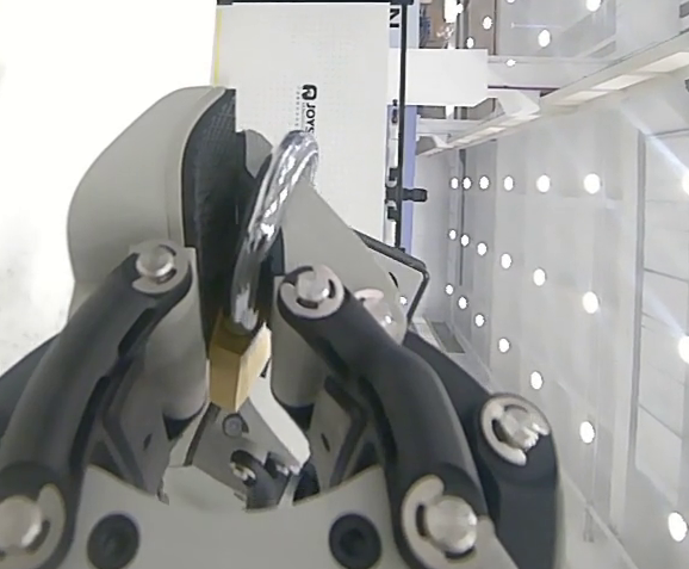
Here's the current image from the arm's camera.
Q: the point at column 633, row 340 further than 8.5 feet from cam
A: yep
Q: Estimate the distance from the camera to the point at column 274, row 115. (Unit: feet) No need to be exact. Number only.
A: 11
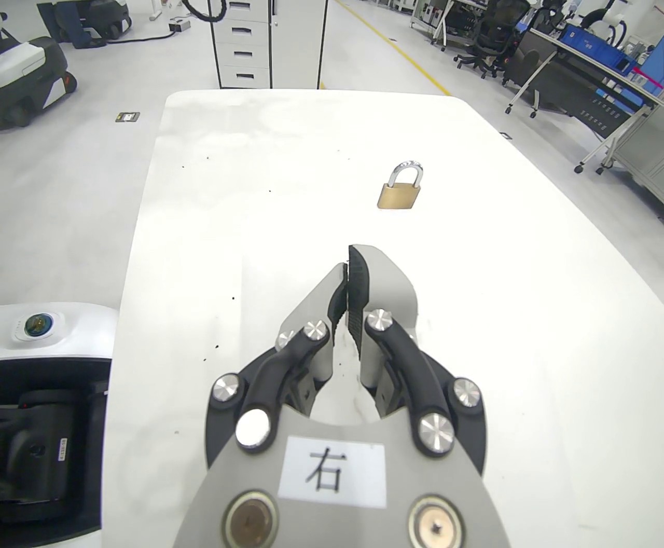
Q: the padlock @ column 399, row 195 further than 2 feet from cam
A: nope
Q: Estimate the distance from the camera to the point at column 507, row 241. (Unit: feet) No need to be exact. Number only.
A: 1
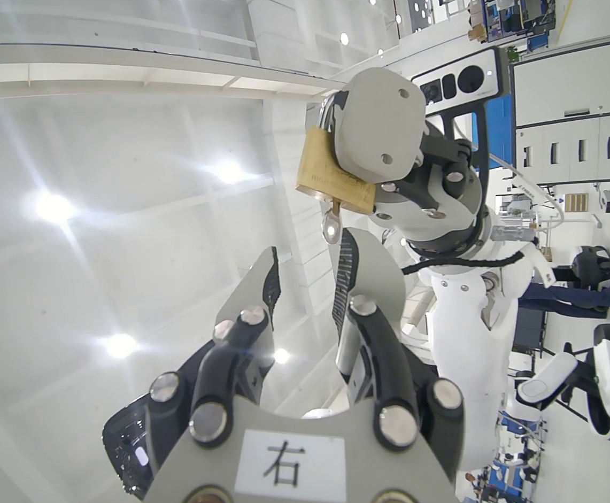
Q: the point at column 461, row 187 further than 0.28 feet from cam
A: yep
